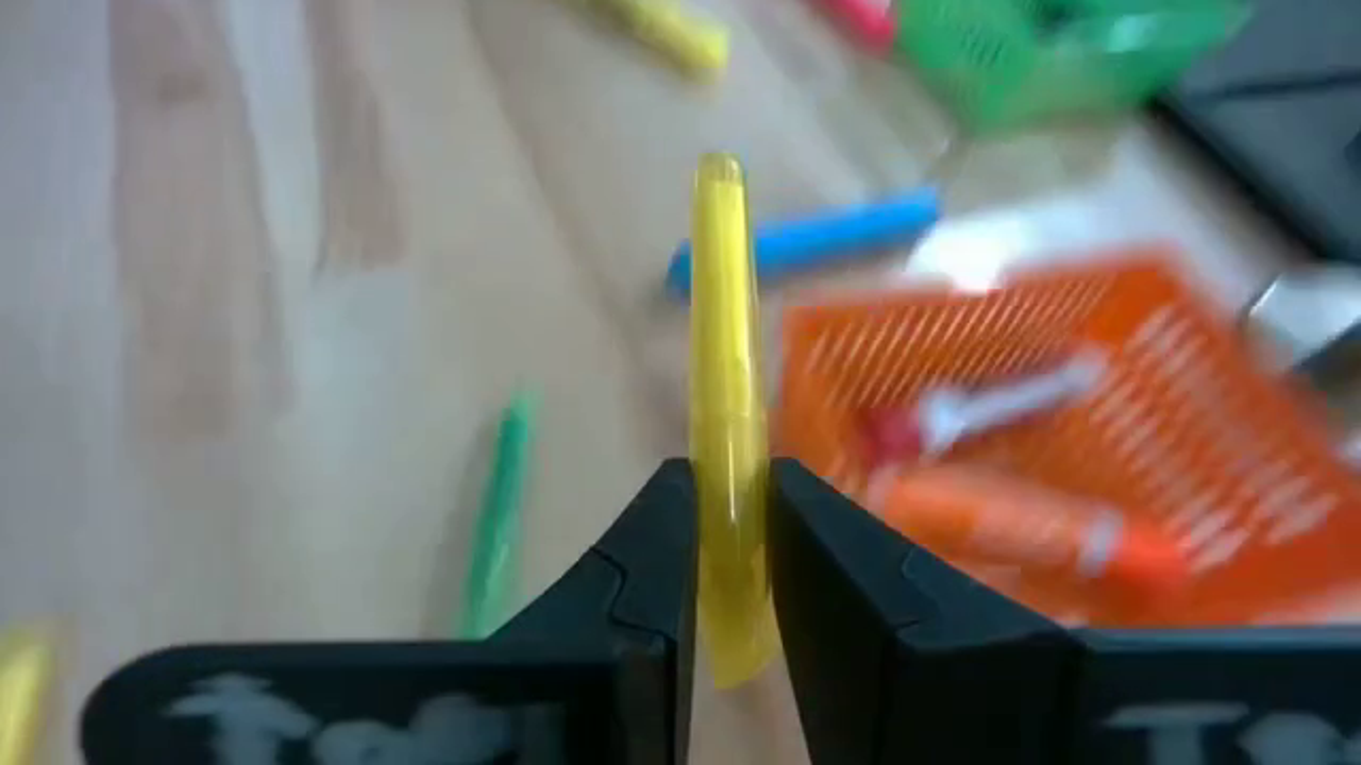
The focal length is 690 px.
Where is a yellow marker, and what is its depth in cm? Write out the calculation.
Pixel: (730, 457)
Edge pixels: (692, 421), (764, 417)
Apparent span = √((764 − 692)² + (421 − 417)²) = 72 px
True span ≈ 1.1 cm
Depth = focal length × true span / apparent span = 690 × 1.1 / 72 = 10.5 cm
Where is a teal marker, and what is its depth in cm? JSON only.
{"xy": [494, 566], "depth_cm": 18.1}
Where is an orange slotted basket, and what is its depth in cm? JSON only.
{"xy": [1194, 445], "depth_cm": 22.0}
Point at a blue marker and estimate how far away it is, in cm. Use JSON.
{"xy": [811, 243], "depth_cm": 25.8}
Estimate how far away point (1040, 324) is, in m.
0.231
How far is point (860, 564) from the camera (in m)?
0.071
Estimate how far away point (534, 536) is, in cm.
19.3
